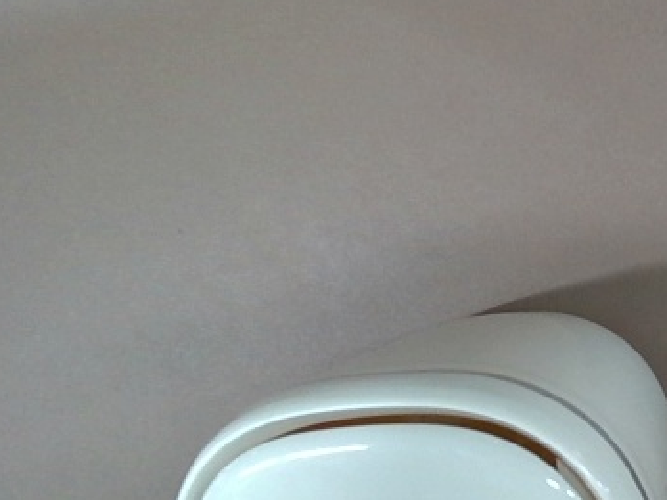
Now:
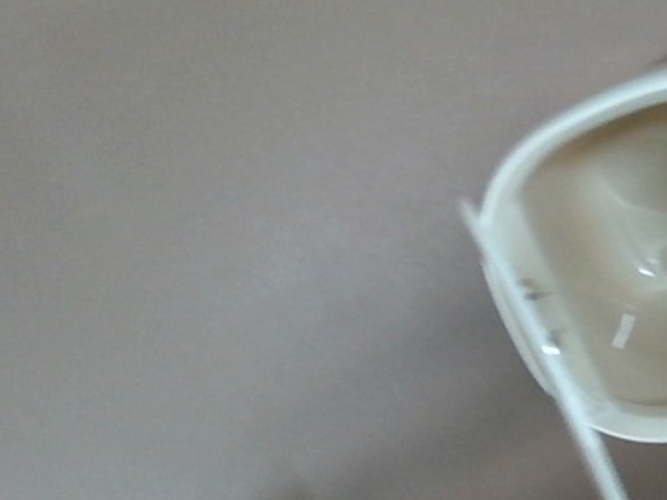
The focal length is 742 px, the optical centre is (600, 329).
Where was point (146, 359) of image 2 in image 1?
out of view
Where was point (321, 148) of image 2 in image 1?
[96, 279]
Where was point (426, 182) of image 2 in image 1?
[211, 356]
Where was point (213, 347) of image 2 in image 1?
out of view
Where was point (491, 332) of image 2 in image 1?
out of view
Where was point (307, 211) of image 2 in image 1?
[58, 344]
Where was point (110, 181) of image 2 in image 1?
out of view
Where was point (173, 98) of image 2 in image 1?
out of view
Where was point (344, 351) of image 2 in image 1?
out of view
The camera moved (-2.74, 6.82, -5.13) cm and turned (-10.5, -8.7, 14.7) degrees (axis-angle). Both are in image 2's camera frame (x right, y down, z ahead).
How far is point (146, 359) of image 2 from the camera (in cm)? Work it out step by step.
Same point in image 1: out of view, so can't triangulate
Depth by eye ≈ 51.3 cm
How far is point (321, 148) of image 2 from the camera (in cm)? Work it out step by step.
Same point in image 1: (96, 279)
Lens distortion: too large to triangulate
Depth by eye ≈ 41.3 cm
